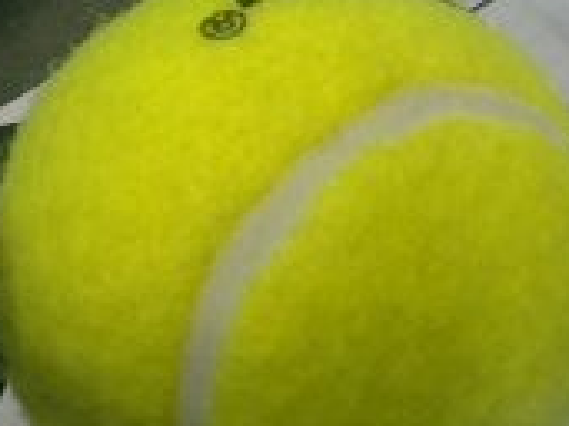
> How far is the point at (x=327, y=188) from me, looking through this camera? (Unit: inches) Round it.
About 2 in
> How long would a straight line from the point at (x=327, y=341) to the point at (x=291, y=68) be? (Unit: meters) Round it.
About 0.02 m
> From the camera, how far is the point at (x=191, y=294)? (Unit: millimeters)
About 59 mm
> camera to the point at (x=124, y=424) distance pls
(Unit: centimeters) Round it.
About 6 cm
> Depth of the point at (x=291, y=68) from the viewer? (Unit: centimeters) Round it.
About 6 cm
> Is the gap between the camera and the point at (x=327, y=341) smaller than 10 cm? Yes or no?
Yes
